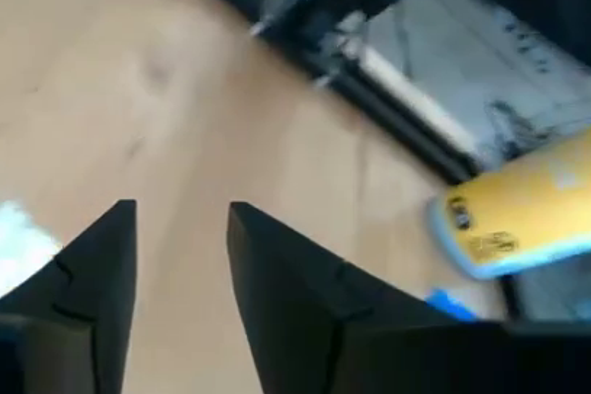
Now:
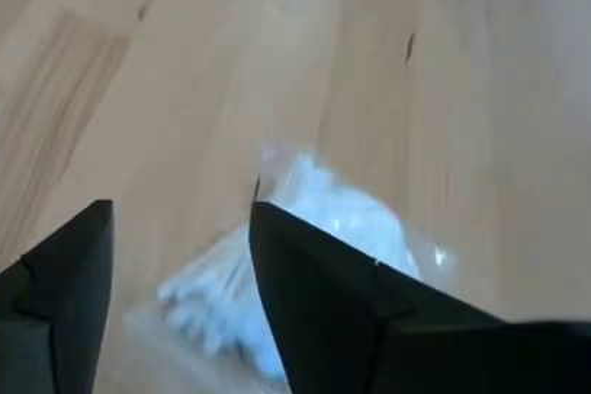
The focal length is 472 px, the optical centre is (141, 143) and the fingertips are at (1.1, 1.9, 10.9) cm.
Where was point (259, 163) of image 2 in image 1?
out of view
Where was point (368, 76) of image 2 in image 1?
[92, 162]
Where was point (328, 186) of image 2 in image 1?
[19, 225]
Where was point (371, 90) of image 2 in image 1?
[90, 172]
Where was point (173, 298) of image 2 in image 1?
out of view
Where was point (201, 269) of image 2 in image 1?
out of view
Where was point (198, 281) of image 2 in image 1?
out of view
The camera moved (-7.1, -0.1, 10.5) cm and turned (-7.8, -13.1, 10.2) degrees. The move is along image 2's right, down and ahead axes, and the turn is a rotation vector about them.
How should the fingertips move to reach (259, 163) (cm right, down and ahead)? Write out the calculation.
Same point in image 1: out of view, so can't triangulate
Depth ≈ 19.4 cm
Right of the camera = (x - centre x) * depth / focal length = (259 - 141) * 19.4 / 472 = 4.8 cm
Down from the camera = (y - centre y) * depth / focal length = (163 - 143) * 19.4 / 472 = 0.8 cm
From the fingertips = (right, down, depth) - fingertips = (4.8, 0.8, 19.4) - (1.1, 1.9, 10.9) = (3.7, -1.1, 8.5) cm
Would closing now pinch that exact spot? no
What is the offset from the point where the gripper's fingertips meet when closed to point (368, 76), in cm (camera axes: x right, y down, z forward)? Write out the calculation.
Same point in image 1: (92, 162)
Lens distortion: small
With the camera's turn undone = (92, 162) rotated by (7.8, 13.1, -10.2) degrees = (198, 96)
Shift in x = 198 - 368 = -170 px
Pixels from centre = 198 - 141 = 57 px
Depth = (focal length * move right - pixels from centre * move ahead) / shift = (472 * (-7.1) - 57 * 10.5) / (-170) = (-3351.2 - 598.5) / (-170) = -3949.7 / (-170) = 23.2 cm
Right of the camera = (x - centre x) * depth / focal length = (368 - 141) * 23.2 / 472 = 11.2 cm
Down from the camera = (y - centre y) * depth / focal length = (76 - 143) * 23.2 / 472 = -3.3 cm
From the fingertips = (right, down, depth) - fingertips = (11.2, -3.3, 23.2) - (1.1, 1.9, 10.9) = (10.1, -5.2, 12.3) cm
Would closing now pinch that exact spot? no
